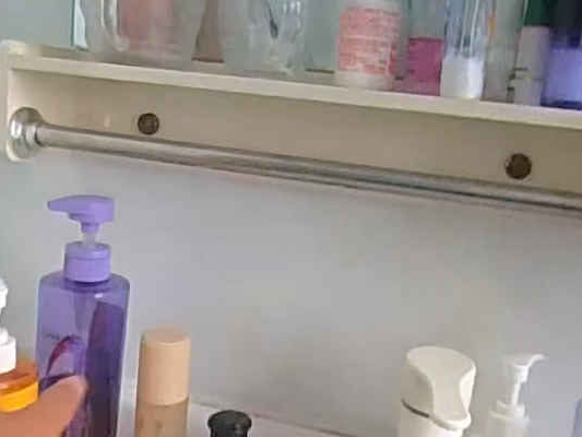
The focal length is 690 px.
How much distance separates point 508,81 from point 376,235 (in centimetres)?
17.7

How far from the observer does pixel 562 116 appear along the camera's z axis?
1.473ft

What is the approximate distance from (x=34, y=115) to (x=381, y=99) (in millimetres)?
285

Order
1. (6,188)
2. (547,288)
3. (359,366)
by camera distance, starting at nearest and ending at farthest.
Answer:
(547,288) < (359,366) < (6,188)

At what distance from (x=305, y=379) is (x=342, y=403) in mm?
40

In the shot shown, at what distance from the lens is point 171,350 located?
1.749ft

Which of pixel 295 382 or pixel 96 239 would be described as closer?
pixel 96 239

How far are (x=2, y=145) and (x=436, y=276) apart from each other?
1.224 ft

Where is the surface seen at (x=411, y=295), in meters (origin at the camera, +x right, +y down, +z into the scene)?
(0.103, 0.066, 0.593)

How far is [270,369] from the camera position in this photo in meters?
0.643

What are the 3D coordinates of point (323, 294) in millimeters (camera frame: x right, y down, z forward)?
(30, 68, 625)

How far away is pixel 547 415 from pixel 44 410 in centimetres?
40.5

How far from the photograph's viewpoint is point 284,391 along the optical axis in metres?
0.639

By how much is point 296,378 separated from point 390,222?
0.557 feet

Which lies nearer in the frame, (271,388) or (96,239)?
(96,239)

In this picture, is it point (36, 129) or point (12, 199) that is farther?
point (12, 199)

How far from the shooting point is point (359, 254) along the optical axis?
1.995 feet

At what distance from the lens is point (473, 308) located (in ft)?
1.910

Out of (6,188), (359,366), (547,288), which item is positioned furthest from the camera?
(6,188)

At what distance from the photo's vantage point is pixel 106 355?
584 millimetres

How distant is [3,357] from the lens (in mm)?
504

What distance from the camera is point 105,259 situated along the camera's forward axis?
22.19 inches

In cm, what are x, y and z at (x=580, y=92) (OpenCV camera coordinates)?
(18.7, -8.2, 44.3)
